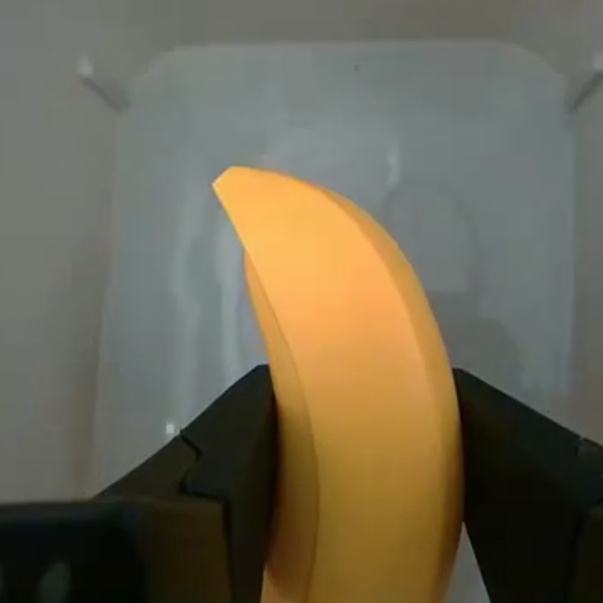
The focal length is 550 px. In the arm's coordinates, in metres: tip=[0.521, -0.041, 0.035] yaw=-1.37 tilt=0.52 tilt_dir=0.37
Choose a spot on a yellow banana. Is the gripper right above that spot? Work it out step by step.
Yellow banana: at (342, 415)
Where the gripper would land: (371, 398)
Error right in the image ~ -0.004 m
Error up in the image ~ -0.002 m
Image right, in the arm's axes = (cos(yaw), sin(yaw)) = (cos(-1.37), sin(-1.37)) = (0.199, -0.980)
Image up, in the arm's axes = (-sin(yaw), cos(yaw)) = (0.980, 0.199)
Move = error right * image right + error up * image up = -0.004 * (0.199, -0.980) + (-0.002) * (0.980, 0.199) = (-0.003, 0.004) m
New position = tip + move = (0.521, -0.041) + (-0.003, 0.004) = (0.518, -0.037) m
Length of the move = sqrt((-0.003)**2 + 0.004**2) = 0.005 m
Lined up (within 0.02 m)? 0.005 < 0.02, so yes
